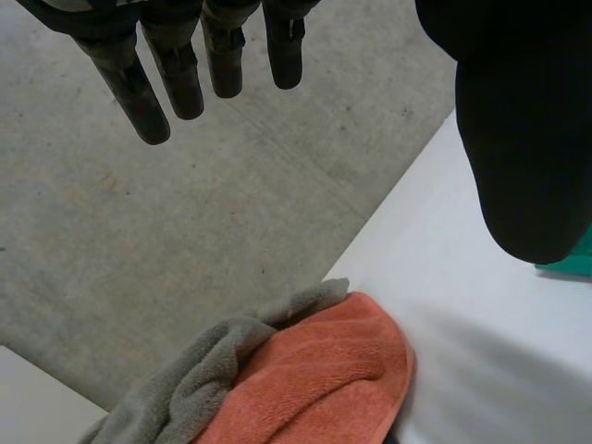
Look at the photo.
Query: How far back from the lens is the point at (483, 329)?
Result: 0.286 meters
Query: Tell me the distance from the viewpoint to the point at (60, 120).
Result: 0.605 meters
Query: Compare the depth of the point at (422, 157) and the point at (343, 392); which is closer to the camera?
Result: The point at (343, 392)
Query: Find the distance between the point at (28, 62) and the camera.
Result: 0.592 meters
